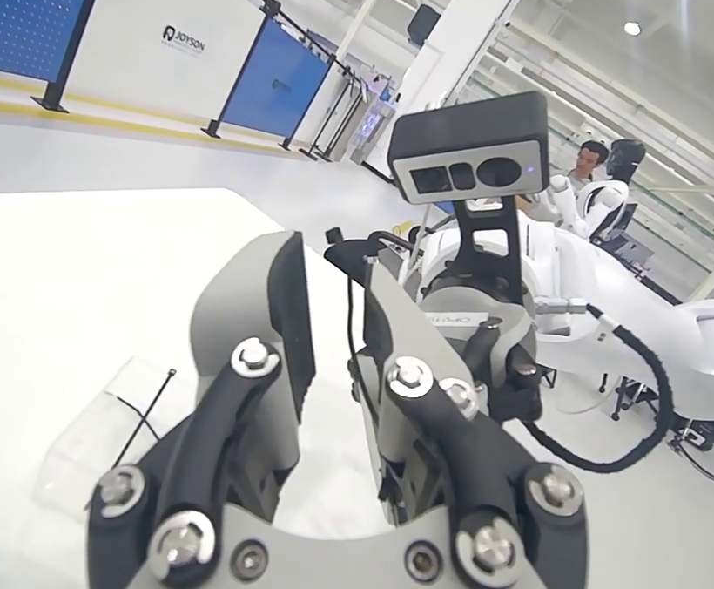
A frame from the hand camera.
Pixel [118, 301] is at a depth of 0.38 m.
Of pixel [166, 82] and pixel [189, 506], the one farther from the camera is pixel [166, 82].
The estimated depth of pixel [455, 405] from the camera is 0.08 m.
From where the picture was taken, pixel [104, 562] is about 0.06 m away.
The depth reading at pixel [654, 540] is 1.86 m.
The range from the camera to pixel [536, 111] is 0.16 m.
